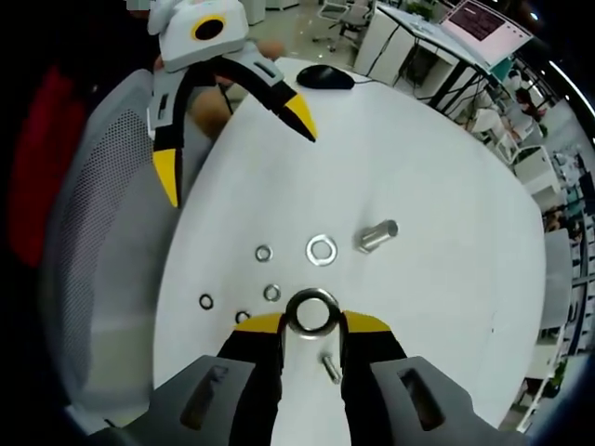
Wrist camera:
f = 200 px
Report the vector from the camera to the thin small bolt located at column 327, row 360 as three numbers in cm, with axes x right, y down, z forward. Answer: (2.5, 14.6, 18.0)
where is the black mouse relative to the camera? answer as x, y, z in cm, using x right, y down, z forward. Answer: (2.3, -27.0, 27.8)
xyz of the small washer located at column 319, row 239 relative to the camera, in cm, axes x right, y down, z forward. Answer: (1.7, 1.4, 22.9)
